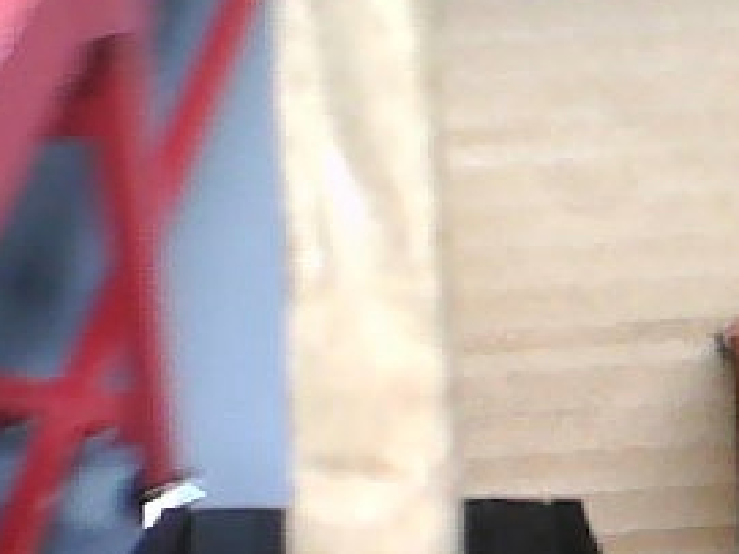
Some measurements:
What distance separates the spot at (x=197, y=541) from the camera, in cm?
About 10.5 cm.
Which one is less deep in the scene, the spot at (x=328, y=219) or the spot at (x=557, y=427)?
The spot at (x=328, y=219).
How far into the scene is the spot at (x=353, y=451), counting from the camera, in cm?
About 8.1 cm.
